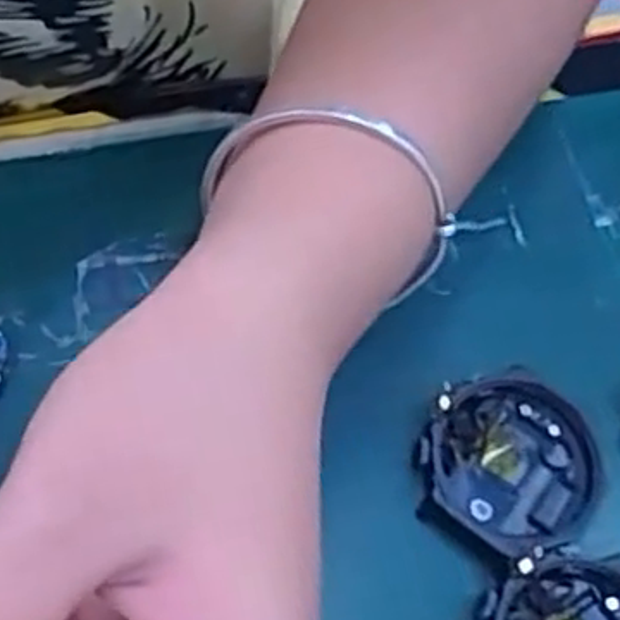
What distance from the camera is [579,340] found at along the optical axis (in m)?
0.341

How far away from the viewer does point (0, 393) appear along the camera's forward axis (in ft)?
0.975

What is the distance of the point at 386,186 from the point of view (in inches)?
9.83

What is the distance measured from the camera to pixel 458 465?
1.019ft

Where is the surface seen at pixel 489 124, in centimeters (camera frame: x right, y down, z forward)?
(4.8, -5.1, 29.1)

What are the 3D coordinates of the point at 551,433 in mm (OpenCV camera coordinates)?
(68, 35, 321)

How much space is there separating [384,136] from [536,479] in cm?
12.1

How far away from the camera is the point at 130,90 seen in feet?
1.122

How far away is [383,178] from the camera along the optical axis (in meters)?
0.249

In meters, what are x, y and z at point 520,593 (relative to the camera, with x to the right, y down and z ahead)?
(0.055, 0.075, 0.300)

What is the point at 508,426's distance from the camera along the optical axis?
0.320 m

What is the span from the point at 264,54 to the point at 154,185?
0.061 metres

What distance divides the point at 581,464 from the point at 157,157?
0.512ft

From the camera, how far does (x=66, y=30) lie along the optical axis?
0.280 meters

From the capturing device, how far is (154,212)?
1.064 ft

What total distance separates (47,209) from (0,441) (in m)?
0.076
